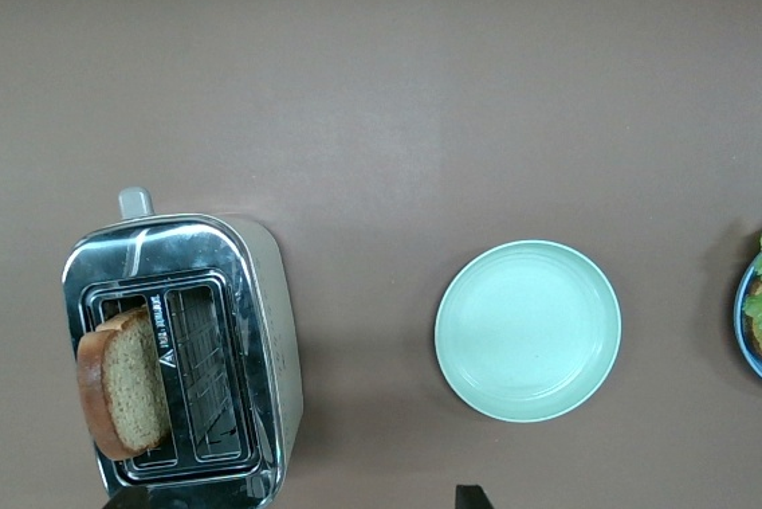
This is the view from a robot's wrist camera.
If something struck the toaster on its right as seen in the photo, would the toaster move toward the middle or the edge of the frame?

the edge

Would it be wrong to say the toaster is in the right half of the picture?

yes

